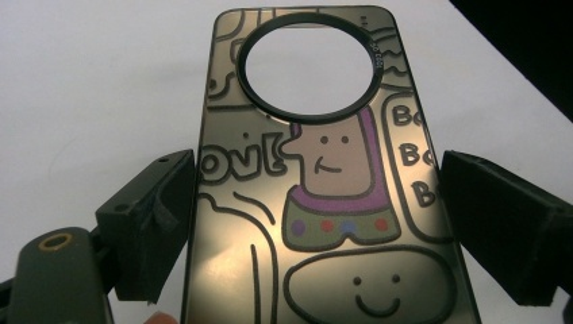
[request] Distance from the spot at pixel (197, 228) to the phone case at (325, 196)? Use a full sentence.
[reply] Measured in 3D, the distance from the phone case at (325, 196) to the spot at pixel (197, 228) is 3.5 cm.
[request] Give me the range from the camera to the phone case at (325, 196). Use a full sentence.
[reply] Measured from the camera, the phone case at (325, 196) is 8.0 cm away.
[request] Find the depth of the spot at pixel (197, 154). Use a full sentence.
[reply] Measured from the camera, the spot at pixel (197, 154) is 8.7 cm away.
